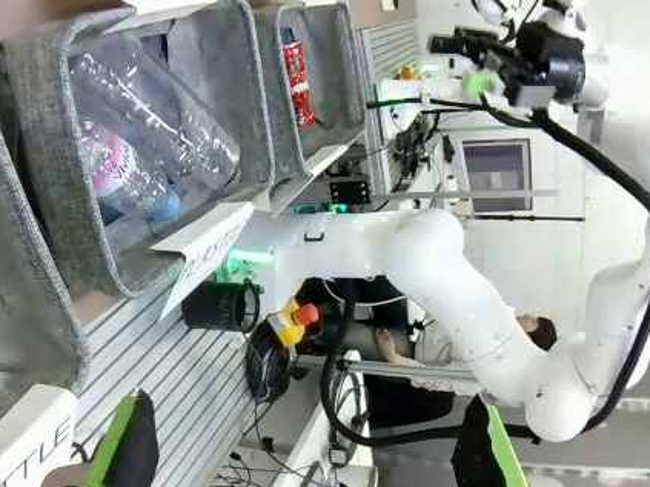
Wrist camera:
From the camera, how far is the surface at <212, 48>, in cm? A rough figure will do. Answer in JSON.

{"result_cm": 59}

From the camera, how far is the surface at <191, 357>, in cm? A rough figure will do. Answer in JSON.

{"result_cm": 88}

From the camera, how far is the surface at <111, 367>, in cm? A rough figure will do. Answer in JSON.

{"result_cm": 69}

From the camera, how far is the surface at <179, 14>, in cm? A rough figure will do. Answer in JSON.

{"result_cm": 47}

